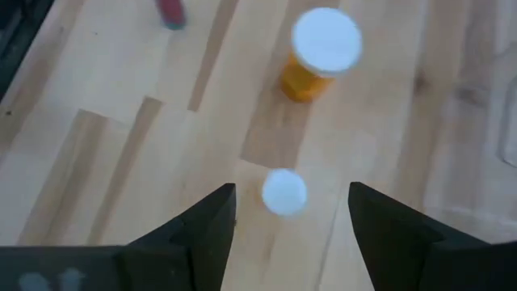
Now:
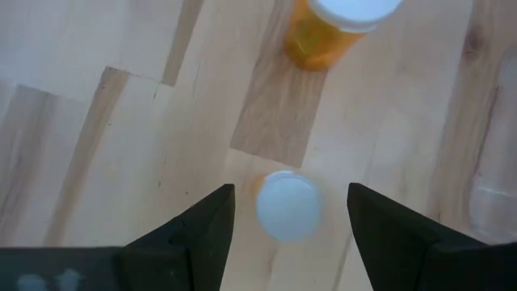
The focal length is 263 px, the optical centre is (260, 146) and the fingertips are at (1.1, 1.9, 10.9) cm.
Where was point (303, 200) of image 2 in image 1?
[297, 195]
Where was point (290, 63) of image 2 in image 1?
[284, 96]
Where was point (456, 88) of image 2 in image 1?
[409, 117]
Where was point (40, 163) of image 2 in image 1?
[91, 171]
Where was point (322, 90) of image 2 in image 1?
[309, 117]
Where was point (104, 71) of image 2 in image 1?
[143, 100]
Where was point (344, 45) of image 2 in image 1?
[321, 85]
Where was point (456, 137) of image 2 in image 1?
[411, 154]
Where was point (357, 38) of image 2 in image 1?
[330, 81]
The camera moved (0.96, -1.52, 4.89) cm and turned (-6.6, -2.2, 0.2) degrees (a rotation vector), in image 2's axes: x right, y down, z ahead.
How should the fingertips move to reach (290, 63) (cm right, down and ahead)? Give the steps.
In image 1: (284, 96)
Lens distortion: small
Without the rotation = (284, 96) rotated by (6.6, 2.2, -0.2) degrees = (295, 63)
Parallax in x = 295 - 290 = 5 px, too small to triangulate
Depth by eye ≈ 17.0 cm
Right of the camera = (x - centre x) × depth / focal length = (290 - 260) × 17.0 / 263 = 1.9 cm
Down from the camera = (y - centre y) × depth / focal length = (63 - 146) × 17.0 / 263 = -5.4 cm
Offset = (right, down, depth) - fingertips = (1.9, -5.4, 17.0) - (1.1, 1.9, 10.9) = (0.8, -7.3, 6.1) cm
Between the fingers? no
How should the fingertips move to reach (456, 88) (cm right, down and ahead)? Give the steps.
In image 1: (409, 117)
Lens distortion: small
Without the rotation = (409, 117) rotated by (6.6, 2.2, -0.2) degrees = (426, 84)
Parallax in x = 426 - 456 = -30 px
Pixels from centre = 426 - 260 = 166 px
Depth = (focal length × move right - pixels from centre × move ahead) / parallax = (263 × 0.96 - 166 × 4.89) / (-30) = (252.48 - 811.74) / (-30) = -559.26 / (-30) = 18.6 cm
Right of the camera ≈ 14.0 cm
Down from the camera ≈ -4.2 cm
Offset = (right, down, depth) - fingertips = (14.0, -4.2, 18.6) - (1.1, 1.9, 10.9) = (12.9, -6.1, 7.7) cm
Between the fingers? no
